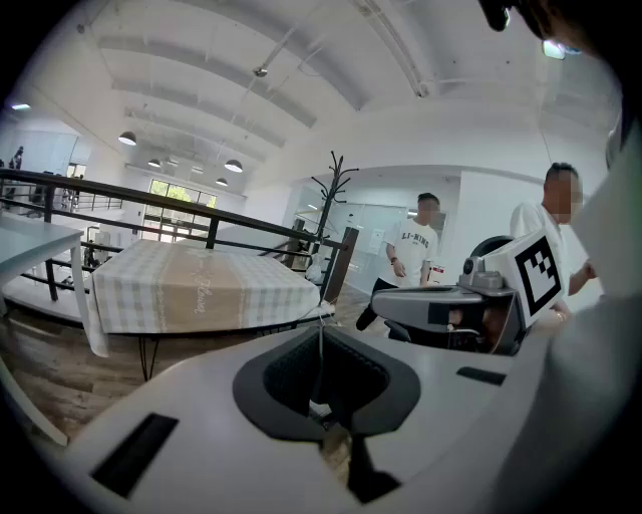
Q1. Guess how far the spot at pixel (181,283) is from the lens.
A1. 1.3 ft

Q2. Give me the range from the camera to the spot at pixel (278,277).
A2. 2.6 ft

Q3. Depth of the tablecloth at (192,286) from the viewer?
A3. 1.4 ft

